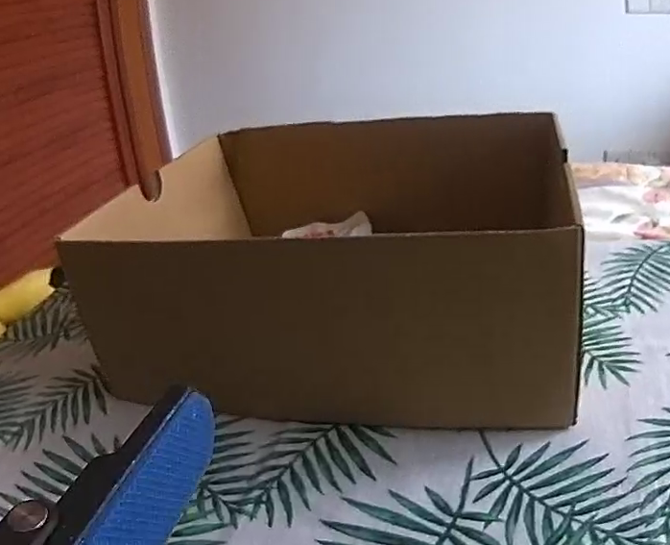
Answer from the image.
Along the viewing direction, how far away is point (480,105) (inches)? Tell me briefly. The camera sees point (480,105) at a depth of 79.9 in.
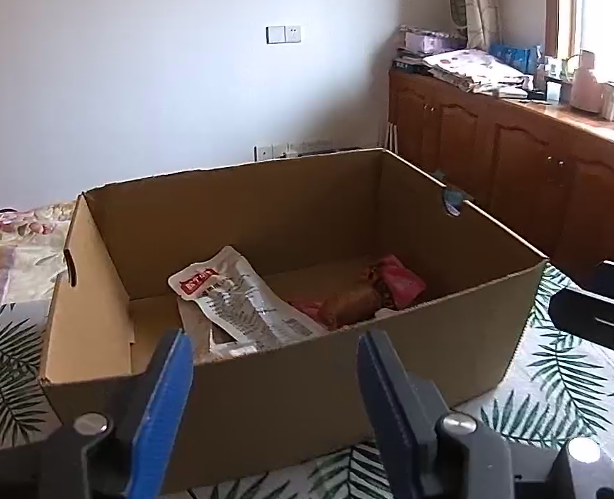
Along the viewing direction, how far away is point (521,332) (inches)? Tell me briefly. The camera sees point (521,332) at a depth of 11.2 in.
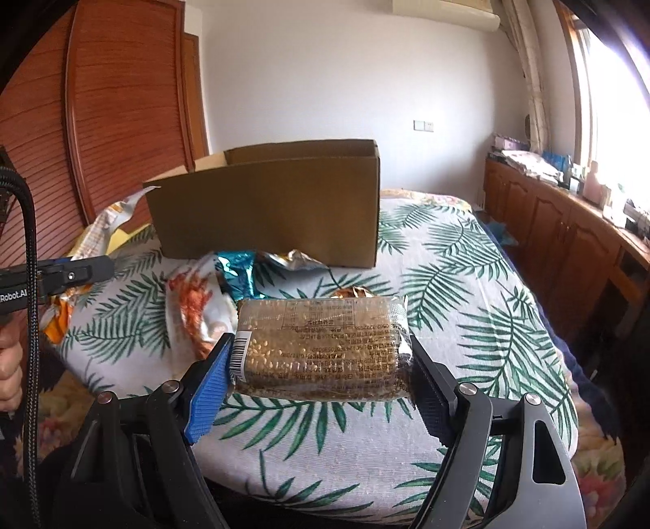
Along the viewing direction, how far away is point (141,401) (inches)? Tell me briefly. The camera sees point (141,401) at a depth of 2.4 in.
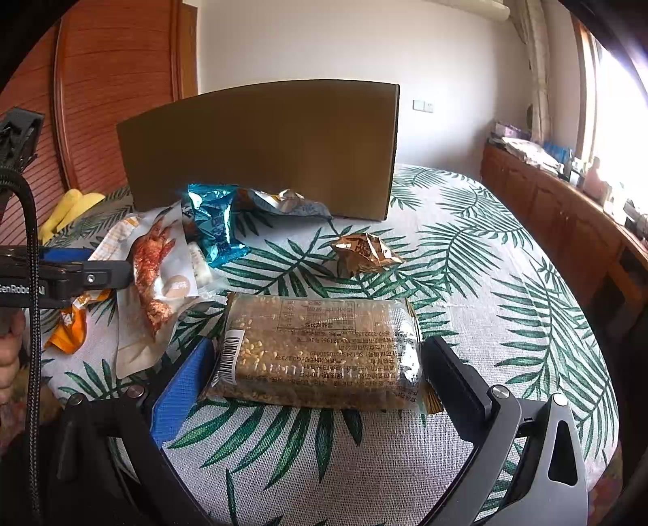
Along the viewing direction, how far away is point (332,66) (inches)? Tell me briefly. The camera sees point (332,66) at a depth of 57.1 in.
